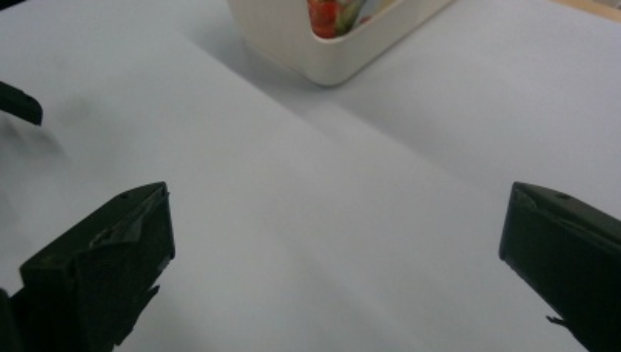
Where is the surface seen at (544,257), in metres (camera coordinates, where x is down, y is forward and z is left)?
(0.018, 0.073, -0.051)

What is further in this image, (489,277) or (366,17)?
(366,17)

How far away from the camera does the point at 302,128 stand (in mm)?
251

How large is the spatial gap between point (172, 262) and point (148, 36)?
0.25m

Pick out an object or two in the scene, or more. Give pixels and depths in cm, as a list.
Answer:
- bin [331,42]: 22.4 cm

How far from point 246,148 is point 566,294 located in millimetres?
207

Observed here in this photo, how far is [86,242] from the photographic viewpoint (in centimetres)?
6.0

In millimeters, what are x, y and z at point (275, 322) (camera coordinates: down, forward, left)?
(79, 179, 19)

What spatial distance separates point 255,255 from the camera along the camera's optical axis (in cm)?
20.0

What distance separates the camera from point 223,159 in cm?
24.1

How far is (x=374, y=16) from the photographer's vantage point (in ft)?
0.78

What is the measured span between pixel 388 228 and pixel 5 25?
45.5cm

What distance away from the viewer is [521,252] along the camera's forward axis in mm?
79

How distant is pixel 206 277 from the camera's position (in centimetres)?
19.6

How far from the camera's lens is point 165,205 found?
8.2 centimetres

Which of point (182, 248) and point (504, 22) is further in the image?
point (504, 22)

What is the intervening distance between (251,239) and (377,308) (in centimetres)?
8.4

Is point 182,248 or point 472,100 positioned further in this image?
point 472,100
